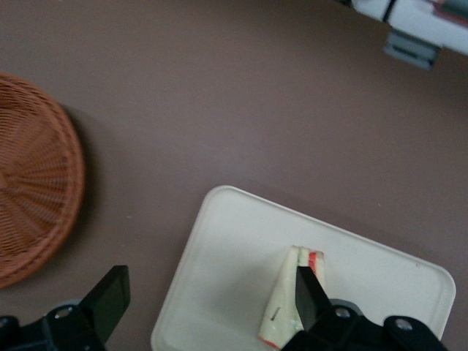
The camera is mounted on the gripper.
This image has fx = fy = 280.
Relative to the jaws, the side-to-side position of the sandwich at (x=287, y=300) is eight centimetres to the right.
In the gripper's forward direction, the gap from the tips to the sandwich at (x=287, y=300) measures twenty-one centimetres.
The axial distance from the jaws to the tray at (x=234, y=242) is twenty-three centimetres.
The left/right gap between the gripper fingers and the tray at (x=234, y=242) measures one centimetre to the right.
